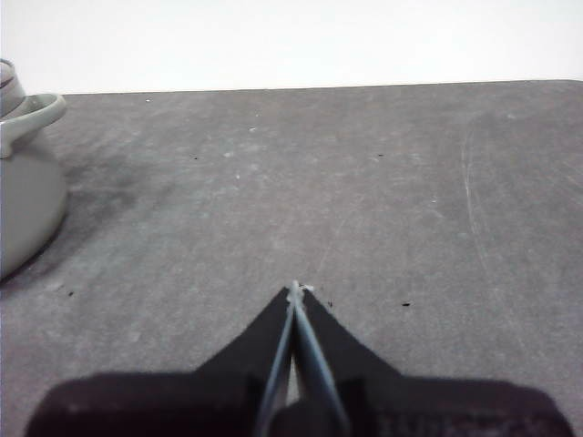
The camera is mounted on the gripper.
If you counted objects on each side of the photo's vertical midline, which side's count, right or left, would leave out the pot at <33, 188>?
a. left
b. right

b

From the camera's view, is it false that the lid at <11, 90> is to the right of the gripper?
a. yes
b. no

a

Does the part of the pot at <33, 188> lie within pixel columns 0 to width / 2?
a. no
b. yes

b

